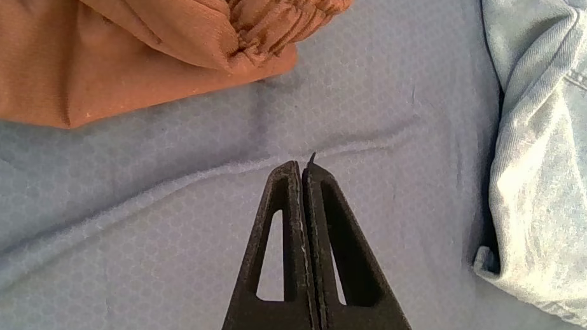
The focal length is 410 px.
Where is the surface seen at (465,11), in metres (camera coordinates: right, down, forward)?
(0.144, -0.129, 0.365)

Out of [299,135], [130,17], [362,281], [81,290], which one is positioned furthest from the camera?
[299,135]

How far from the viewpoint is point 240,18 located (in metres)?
0.190

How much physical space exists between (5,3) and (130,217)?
119 mm

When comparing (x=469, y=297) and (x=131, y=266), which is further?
(x=469, y=297)

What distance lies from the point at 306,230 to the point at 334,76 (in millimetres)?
222

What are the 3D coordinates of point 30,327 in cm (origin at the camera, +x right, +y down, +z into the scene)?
(-14.2, 8.8, 20.7)

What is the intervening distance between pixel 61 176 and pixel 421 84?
0.273m

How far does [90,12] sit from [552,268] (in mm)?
396

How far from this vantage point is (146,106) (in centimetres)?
22.0

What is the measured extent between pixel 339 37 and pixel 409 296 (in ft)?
0.702

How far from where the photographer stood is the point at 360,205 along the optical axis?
0.313 metres

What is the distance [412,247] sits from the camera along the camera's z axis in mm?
341

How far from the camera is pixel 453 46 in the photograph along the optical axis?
362 mm

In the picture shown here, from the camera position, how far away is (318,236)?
96 millimetres

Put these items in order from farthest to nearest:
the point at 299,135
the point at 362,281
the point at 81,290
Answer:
the point at 299,135 → the point at 81,290 → the point at 362,281

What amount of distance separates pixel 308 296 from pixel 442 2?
33.7 cm

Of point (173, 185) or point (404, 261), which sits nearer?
point (173, 185)

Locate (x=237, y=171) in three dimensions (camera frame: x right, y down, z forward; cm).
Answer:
(-3.6, 0.5, 26.2)

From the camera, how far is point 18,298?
0.203m

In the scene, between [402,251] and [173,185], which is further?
[402,251]

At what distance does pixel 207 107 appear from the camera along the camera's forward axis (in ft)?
0.836

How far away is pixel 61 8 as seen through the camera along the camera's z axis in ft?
0.619
